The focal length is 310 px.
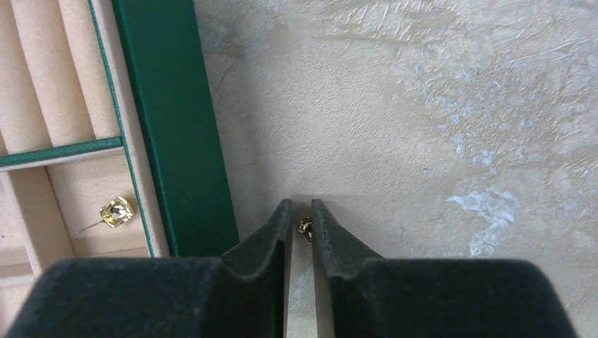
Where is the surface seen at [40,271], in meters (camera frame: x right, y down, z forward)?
(-0.094, 0.035, 0.108)

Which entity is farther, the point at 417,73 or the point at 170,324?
the point at 417,73

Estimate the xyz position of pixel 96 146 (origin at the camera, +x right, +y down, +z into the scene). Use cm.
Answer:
(-6.5, -0.9, 9.5)

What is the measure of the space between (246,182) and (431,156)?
91 mm

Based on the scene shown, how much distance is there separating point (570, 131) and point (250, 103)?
0.486 feet

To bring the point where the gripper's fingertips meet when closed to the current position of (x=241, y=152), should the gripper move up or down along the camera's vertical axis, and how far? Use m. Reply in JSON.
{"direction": "up", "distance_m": 0.026}

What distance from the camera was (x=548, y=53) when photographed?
133mm

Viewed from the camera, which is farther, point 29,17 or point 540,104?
point 540,104

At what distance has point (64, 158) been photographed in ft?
0.323

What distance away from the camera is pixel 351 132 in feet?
0.479

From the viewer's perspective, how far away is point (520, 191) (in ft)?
0.472

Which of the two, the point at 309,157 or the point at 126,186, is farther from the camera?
the point at 309,157

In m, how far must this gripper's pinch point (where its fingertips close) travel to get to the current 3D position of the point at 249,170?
0.031

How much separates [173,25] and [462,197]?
0.148 metres

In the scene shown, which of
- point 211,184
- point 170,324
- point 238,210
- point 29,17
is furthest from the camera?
point 238,210

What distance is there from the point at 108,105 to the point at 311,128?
0.272 feet

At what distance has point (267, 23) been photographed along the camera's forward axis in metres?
0.141

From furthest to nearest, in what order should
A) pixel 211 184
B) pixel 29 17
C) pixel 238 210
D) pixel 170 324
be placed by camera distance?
pixel 238 210
pixel 211 184
pixel 29 17
pixel 170 324

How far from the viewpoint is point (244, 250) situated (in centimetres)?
8.5

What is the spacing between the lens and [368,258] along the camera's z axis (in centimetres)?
7.9

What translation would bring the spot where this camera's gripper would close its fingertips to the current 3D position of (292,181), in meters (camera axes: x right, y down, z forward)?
(-0.005, -0.012, 0.003)

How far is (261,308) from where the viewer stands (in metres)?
0.055

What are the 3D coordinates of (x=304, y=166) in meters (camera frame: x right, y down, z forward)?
(0.000, -0.004, 0.151)

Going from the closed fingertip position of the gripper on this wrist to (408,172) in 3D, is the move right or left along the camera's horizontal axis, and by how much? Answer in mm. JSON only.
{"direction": "right", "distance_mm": 51}

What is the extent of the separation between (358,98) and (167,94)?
3.23 inches

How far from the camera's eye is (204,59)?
146 millimetres

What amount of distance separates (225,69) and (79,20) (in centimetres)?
6.2
